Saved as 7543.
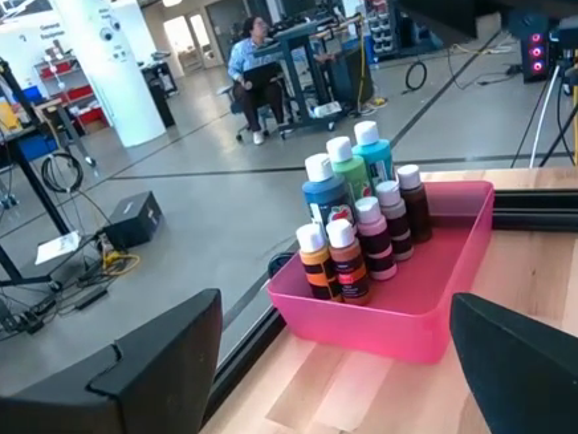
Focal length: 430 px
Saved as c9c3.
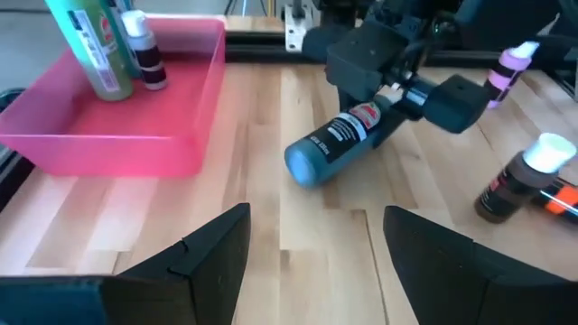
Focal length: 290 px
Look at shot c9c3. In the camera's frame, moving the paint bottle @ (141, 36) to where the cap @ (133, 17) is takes 0.4 cm left, 1.8 cm up and 1.3 cm back.
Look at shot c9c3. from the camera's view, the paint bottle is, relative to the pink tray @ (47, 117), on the right.
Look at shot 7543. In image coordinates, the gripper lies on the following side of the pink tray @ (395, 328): left.
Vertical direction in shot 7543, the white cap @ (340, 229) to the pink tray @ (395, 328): down.
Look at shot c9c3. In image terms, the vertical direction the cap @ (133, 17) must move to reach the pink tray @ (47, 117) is down.
